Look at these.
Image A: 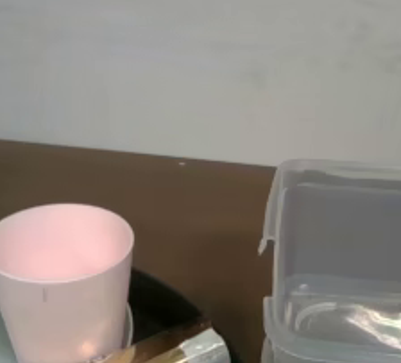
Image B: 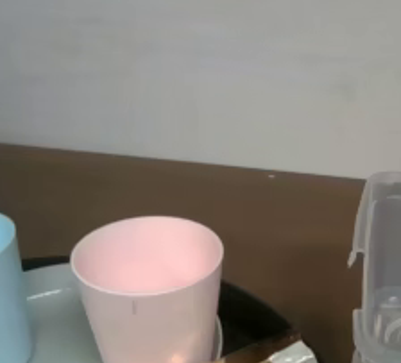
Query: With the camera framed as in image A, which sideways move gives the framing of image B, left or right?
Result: Left.
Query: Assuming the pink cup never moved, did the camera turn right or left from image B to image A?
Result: Right.
